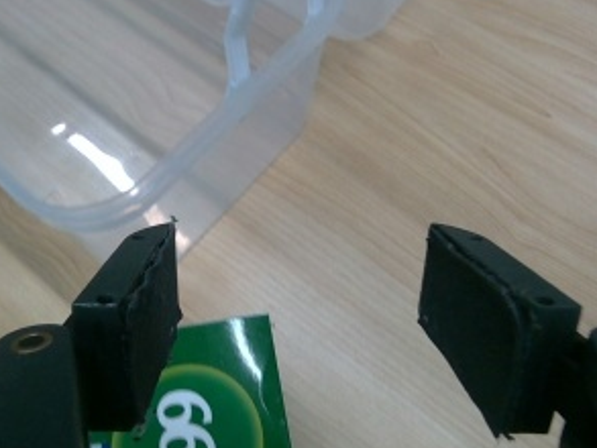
In this picture, how far from the camera is the spot at pixel (269,165)? Use mm.
Answer: 291
Please report the distance between the lens and the spot at pixel (518,245). Use mm.
Answer: 287
What distance is there between the box at (202,410) and the spot at pixel (549,371)? Use mm.
Answer: 122
What is the Euclidean distance between the spot at pixel (345,115) and the spot at pixel (192,11)? Use mm.
Answer: 150
From the camera's viewpoint, is the spot at pixel (465,96) closer in than the box at (202,410)?
Answer: no
the depth at the spot at pixel (371,58)? Use mm.
Answer: 339
distance camera the spot at pixel (192,11)
Use mm.
Answer: 342
If I'm looking through this camera, how far away is the spot at pixel (549,371)? Use mm.
Answer: 70
